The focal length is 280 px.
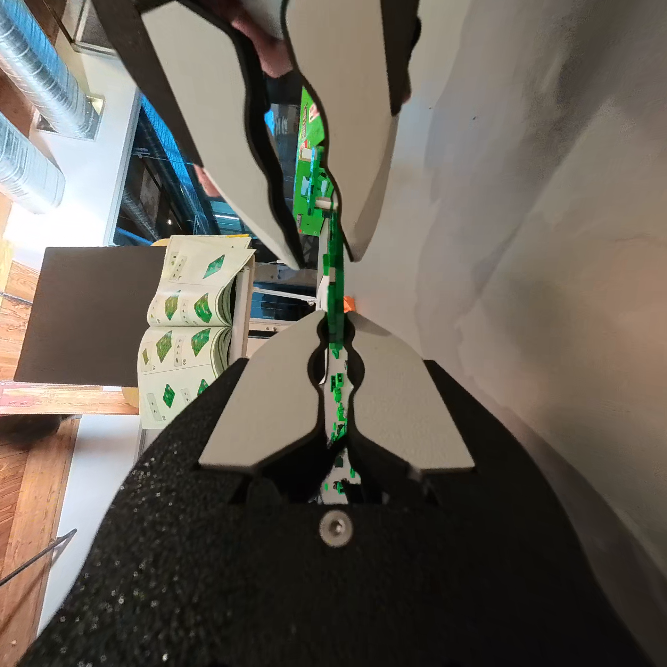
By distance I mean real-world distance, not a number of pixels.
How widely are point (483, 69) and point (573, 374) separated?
0.483ft

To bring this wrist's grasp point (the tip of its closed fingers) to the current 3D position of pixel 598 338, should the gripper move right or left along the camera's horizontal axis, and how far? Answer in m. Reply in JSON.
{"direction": "right", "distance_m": 0.071}

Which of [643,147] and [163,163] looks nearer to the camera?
[643,147]

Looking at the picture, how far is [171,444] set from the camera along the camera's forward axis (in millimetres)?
68

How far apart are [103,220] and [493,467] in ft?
11.49

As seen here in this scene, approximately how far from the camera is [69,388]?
233.3cm

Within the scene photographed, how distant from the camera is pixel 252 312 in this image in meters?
4.24

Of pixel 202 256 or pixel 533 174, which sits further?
pixel 202 256

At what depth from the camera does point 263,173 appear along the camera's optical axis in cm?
10.6

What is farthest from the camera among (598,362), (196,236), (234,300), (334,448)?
(196,236)

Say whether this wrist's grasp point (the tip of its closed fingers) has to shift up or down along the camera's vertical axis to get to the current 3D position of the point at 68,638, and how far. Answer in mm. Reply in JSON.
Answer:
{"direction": "down", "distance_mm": 54}

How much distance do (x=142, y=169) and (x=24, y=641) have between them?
18.415 ft

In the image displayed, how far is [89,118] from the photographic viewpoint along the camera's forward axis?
8.619ft

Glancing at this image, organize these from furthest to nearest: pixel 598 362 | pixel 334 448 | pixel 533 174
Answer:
pixel 334 448, pixel 533 174, pixel 598 362

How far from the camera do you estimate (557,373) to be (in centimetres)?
8.7

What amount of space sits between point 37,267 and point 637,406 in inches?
172.34

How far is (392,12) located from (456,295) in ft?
0.34

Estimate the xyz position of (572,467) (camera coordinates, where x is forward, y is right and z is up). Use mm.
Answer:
(81, 69, -39)

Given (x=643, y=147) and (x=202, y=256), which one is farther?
(x=202, y=256)

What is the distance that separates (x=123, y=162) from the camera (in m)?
2.72

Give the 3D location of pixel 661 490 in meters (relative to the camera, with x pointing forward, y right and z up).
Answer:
(0.062, 0.073, -0.035)

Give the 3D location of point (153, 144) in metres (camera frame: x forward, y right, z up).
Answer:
(3.982, -2.558, 2.692)

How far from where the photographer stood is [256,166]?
10.5cm

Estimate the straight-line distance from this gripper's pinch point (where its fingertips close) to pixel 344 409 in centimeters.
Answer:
22.4

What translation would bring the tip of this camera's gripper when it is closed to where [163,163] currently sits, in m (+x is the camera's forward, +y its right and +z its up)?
(4.197, -2.645, 2.634)

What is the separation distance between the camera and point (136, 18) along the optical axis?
0.08 m

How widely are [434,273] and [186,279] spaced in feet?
1.67
